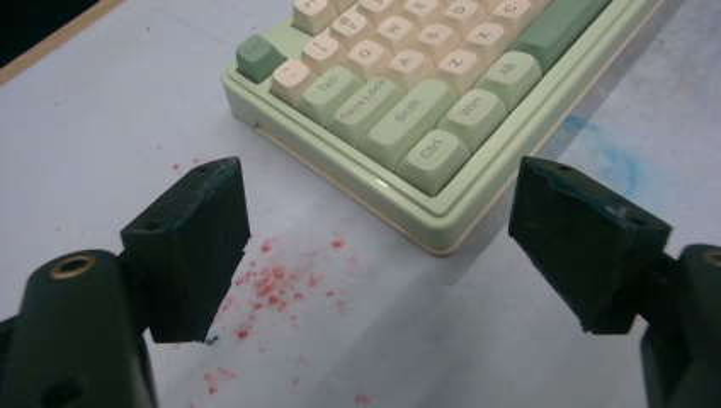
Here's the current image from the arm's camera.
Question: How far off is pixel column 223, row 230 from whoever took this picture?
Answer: 89 millimeters

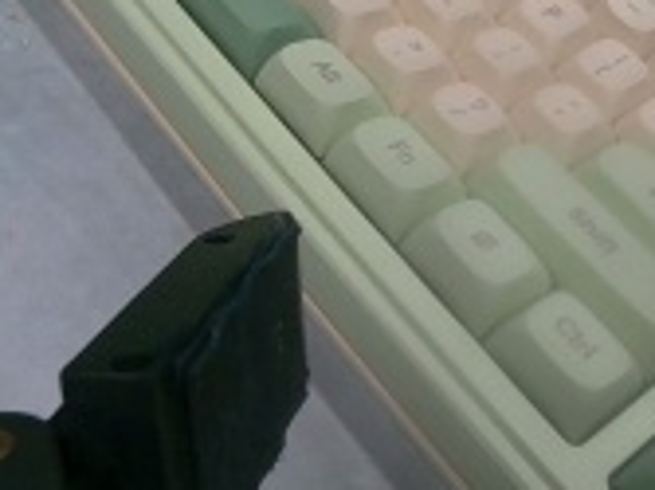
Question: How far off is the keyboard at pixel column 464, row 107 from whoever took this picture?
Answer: 165 millimeters

